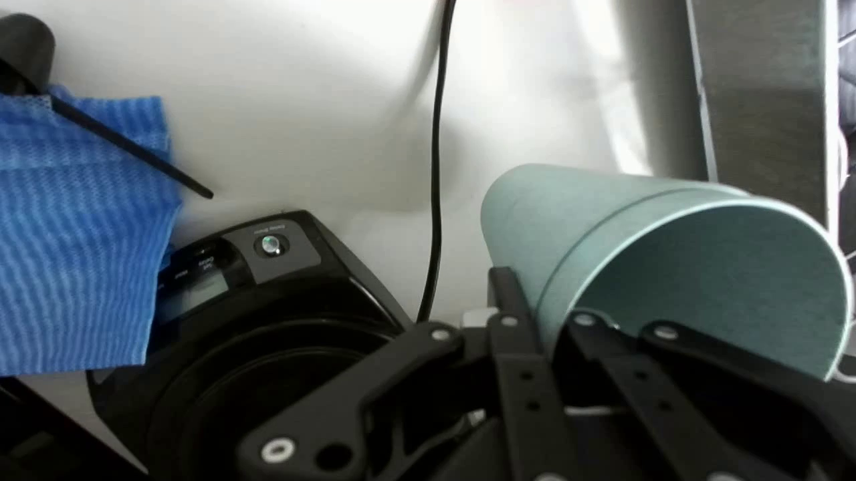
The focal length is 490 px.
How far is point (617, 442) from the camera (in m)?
0.09
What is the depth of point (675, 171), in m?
0.34
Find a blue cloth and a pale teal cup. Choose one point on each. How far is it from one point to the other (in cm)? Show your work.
Blue cloth: pixel (90, 204), depth ≈ 24.7 cm
Pale teal cup: pixel (646, 249), depth ≈ 20.5 cm
Difference in the image plane ≈ 26.2 cm
Depth difference = 24.7 − 20.5 = 4.2 cm
Total distance = √(difference in the image plane² + depth difference²) = √(26.2² + 4.2²) = 26.5 cm
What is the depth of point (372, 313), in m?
0.28
